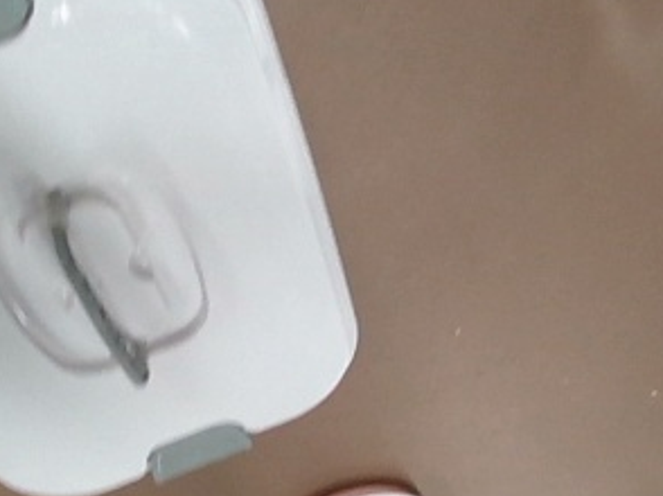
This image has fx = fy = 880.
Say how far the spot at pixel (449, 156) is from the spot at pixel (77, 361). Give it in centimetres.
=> 32.1 centimetres
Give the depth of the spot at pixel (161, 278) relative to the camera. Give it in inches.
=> 17.5 inches
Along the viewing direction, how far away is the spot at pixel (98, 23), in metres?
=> 0.353 metres
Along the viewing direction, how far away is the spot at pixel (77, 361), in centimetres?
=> 46.2 centimetres
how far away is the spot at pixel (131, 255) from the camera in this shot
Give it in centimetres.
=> 43.2 centimetres
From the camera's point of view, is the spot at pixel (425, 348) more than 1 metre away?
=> no
